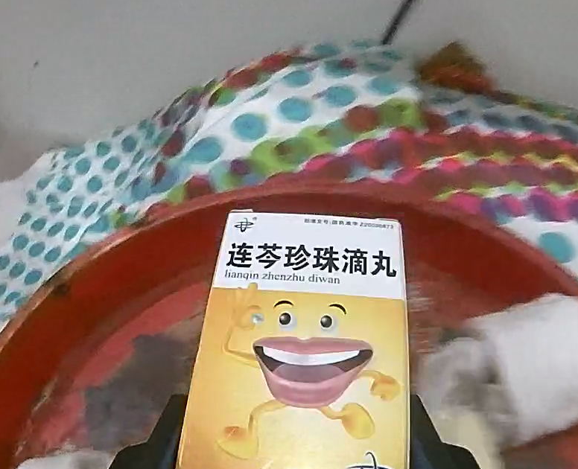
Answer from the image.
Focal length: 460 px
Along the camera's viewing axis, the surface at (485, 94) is 0.368 m out.
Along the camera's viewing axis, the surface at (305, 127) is 0.319 m out.
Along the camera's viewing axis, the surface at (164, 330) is 0.227 m out.
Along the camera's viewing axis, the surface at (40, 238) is 0.495 m out.
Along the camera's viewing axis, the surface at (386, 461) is 0.088 m out.
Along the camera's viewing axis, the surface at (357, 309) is 0.110 m out.
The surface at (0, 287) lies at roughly 0.449 m from the camera.
